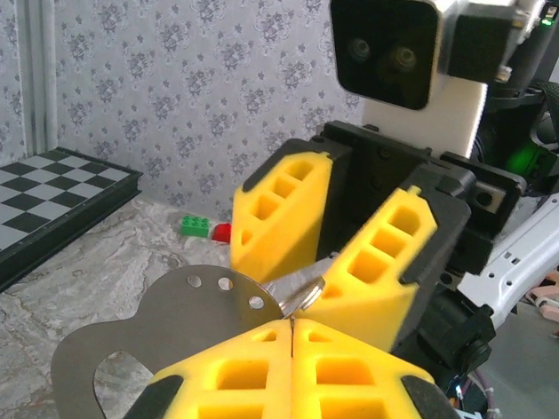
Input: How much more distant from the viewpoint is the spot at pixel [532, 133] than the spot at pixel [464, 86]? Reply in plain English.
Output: With the spot at pixel [464, 86] set to zero depth, the spot at pixel [532, 133] sits at 3.3 inches.
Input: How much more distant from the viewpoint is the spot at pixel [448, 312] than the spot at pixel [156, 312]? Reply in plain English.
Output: With the spot at pixel [156, 312] set to zero depth, the spot at pixel [448, 312] sits at 11.0 inches.
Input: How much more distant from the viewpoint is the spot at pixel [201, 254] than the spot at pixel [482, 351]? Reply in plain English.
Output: With the spot at pixel [482, 351] set to zero depth, the spot at pixel [201, 254] sits at 8.3 inches.
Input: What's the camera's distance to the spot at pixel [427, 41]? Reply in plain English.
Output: The z-distance from the camera to the spot at pixel [427, 41] is 4.4 inches.
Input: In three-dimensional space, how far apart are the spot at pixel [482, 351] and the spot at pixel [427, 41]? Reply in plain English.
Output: A straight line from the spot at pixel [482, 351] to the spot at pixel [427, 41] would be 14.6 inches long.
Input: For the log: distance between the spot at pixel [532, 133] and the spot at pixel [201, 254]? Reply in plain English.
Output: The direct distance between the spot at pixel [532, 133] and the spot at pixel [201, 254] works out to 19.0 inches.
